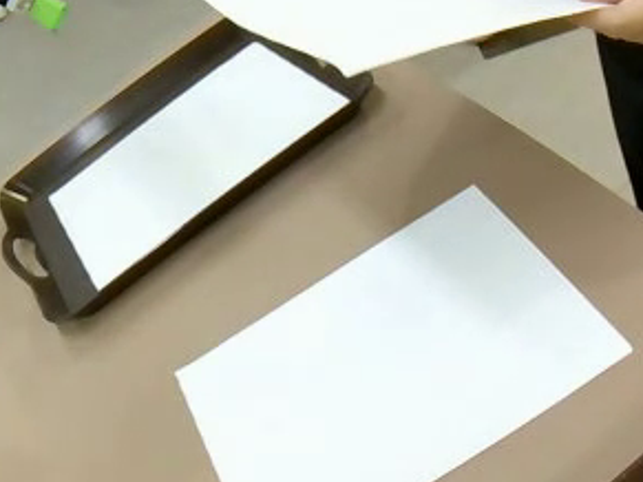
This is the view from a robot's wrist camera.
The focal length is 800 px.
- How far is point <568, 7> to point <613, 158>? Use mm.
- 1458 mm
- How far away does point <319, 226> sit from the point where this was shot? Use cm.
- 70.2 cm
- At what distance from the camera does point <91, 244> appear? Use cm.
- 80.3 cm
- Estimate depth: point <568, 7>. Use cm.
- 42.8 cm
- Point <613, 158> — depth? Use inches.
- 70.1 in
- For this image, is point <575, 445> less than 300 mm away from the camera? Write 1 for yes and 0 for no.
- 0
